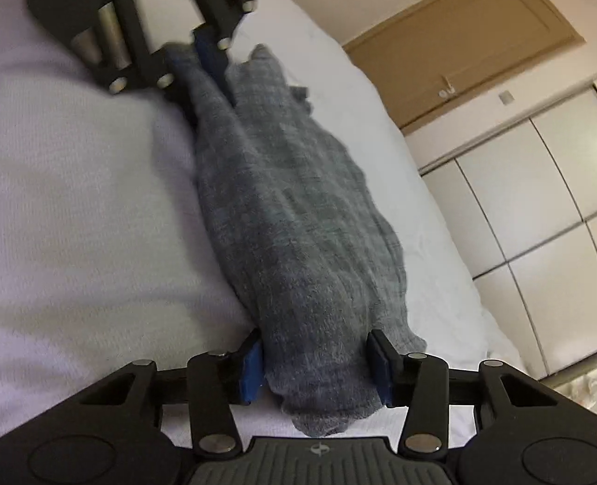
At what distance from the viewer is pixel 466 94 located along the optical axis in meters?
2.299

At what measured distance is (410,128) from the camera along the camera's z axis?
2559 mm

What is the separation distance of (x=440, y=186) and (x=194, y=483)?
2763 mm

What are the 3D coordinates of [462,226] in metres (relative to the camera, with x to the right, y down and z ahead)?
(1.247, -0.138, 2.446)

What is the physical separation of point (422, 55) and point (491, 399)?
301.8 centimetres

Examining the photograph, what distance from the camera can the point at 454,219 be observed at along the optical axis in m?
2.481

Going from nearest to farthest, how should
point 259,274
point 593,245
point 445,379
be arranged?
point 445,379 < point 259,274 < point 593,245

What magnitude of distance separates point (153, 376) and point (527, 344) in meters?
2.854

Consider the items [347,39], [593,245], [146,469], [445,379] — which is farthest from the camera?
[347,39]

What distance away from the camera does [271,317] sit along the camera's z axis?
0.120 meters

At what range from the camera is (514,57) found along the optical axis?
206.3 centimetres

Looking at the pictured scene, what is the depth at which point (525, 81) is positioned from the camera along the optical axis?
2.056 m

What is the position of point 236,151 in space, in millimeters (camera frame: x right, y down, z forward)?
(-25, -37, 136)

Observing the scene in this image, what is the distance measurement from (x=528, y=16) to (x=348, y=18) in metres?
1.538

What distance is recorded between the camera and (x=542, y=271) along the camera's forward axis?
2124mm

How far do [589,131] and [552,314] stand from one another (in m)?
1.466

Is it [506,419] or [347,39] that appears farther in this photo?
[347,39]

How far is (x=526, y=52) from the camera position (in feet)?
6.582

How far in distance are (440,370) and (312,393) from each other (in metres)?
0.048

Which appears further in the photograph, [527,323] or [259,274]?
[527,323]

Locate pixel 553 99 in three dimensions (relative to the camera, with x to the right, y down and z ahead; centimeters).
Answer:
(191.9, -115.6, 198.1)

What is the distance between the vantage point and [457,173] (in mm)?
2452
